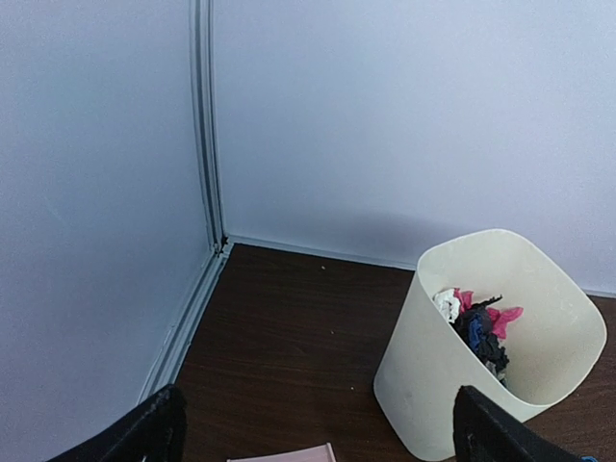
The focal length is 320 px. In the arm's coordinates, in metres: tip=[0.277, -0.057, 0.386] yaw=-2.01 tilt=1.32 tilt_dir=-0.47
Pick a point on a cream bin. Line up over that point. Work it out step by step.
Cream bin: at (433, 385)
Spot straight below the gripper: below the picture
Offset right in the picture ~ 0.138 m
Offset up in the picture ~ 0.099 m
Picture right, in the arm's axes = (cos(yaw), sin(yaw)) = (cos(-2.01), sin(-2.01)) = (-0.425, -0.905)
Picture up, in the arm's axes = (-sin(yaw), cos(yaw)) = (0.905, -0.425)
Move = offset right * picture right + offset up * picture up = 0.138 * (-0.425, -0.905) + 0.099 * (0.905, -0.425) = (0.031, -0.167) m
Target = tip + move = (0.277, -0.057) + (0.031, -0.167) = (0.308, -0.224) m
Length of the move = sqrt(0.031**2 + (-0.167)**2) = 0.170 m
Lined up before the move (within 0.02 m)? 0.170 >= 0.02, so no
